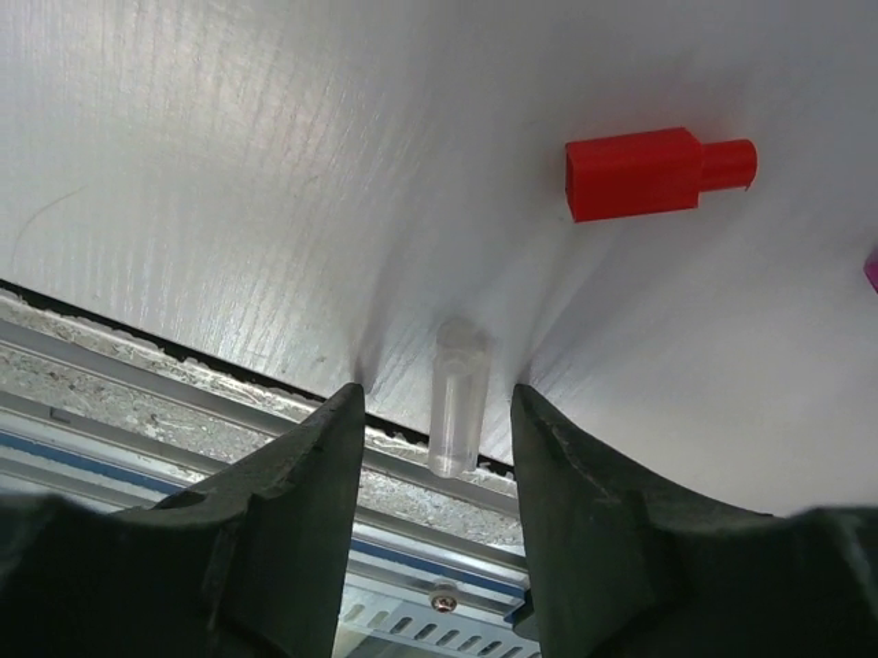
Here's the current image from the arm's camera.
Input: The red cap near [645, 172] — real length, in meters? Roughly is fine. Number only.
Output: 0.03
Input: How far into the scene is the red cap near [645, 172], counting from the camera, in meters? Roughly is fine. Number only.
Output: 0.10
